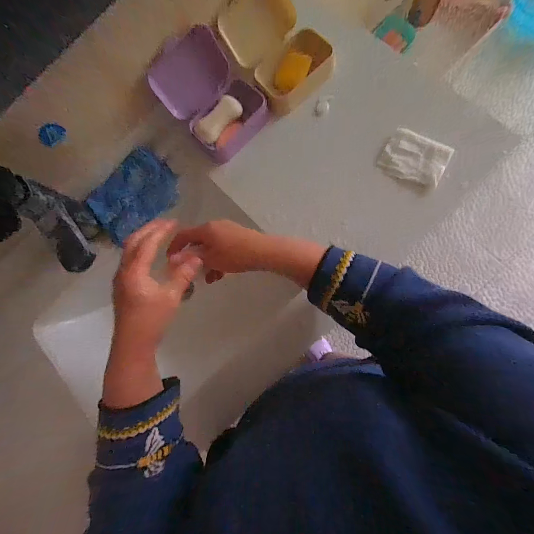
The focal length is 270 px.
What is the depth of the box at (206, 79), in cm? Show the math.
Edges: (167, 42), (249, 141)
Real size: about 21.7 cm
Size in pixels = sqrt((249 - 167)^2 + (141 - 42)^2) = 129 px
Depth = focal length * real size / size in pixels = 270 * 21.7 / 129 = 45.4 cm
